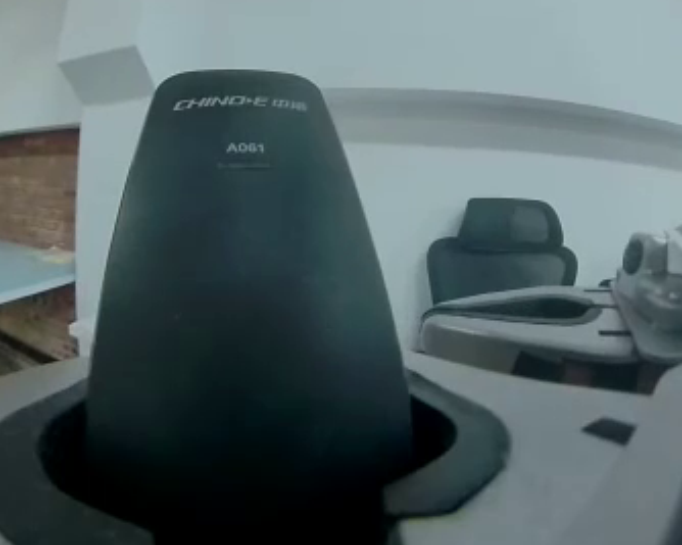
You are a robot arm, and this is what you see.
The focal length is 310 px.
From this vantage point, how far off is the spot at (442, 137) (m)? Digits only. 1.059
How far off is the spot at (23, 66) from whoever took this picture (m)? Digits only. 0.795
camera to the spot at (45, 229) distance pls
I need it in m. Digits only. 1.133
From where this photo was taken, how far away is the spot at (86, 90) (m)? Digits only. 0.763
What's the camera depth reading for the spot at (39, 315) (m)? Digits only. 1.237
What's the length of the vector from the spot at (39, 315) to the spot at (23, 66) (m)? Digits only. 1.446
What's the camera depth reading for the spot at (99, 107) (m)? Digits only. 0.827
Would the spot at (5, 31) be more than 0.5m from the camera in this shot? Write 1 for yes and 0 for no. 1
